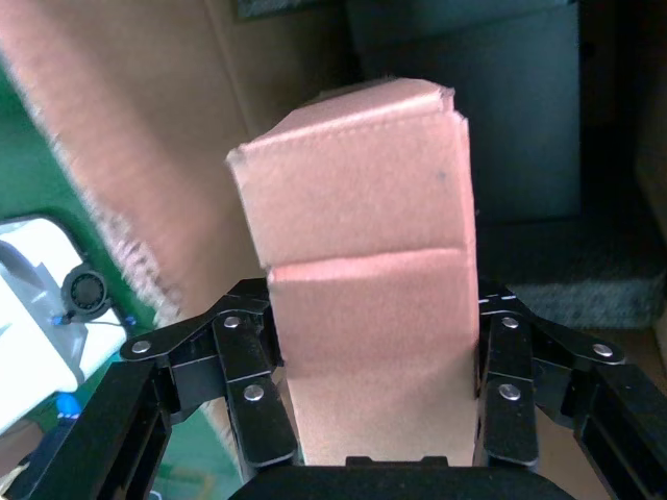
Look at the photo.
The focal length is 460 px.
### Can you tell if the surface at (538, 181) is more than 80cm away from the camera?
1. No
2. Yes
1

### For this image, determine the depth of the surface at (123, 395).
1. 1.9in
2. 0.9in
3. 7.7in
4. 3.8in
4

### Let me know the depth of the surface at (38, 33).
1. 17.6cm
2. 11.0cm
1

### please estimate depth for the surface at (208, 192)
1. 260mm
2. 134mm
1

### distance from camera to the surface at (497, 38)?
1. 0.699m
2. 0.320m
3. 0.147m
2

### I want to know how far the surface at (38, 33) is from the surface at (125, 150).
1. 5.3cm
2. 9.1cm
1

